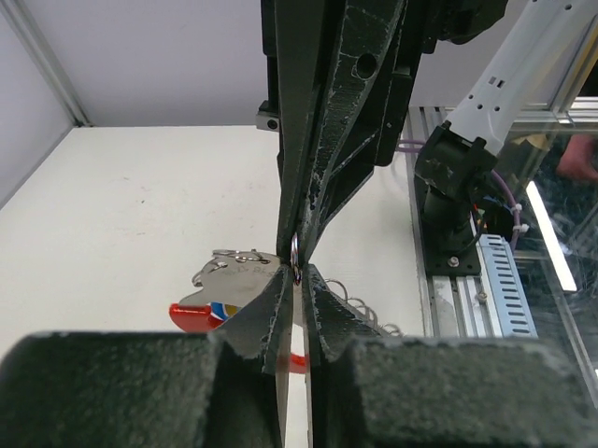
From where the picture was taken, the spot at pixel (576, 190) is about 21.9 in away.
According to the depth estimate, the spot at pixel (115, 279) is 20.4 in from the camera.
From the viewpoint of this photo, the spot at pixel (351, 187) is 7.2 in away.
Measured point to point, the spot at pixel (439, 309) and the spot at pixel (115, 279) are 17.3 in apart.
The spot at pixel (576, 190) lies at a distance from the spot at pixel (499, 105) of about 10.6 in.
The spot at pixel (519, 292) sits 17.9 in from the camera.
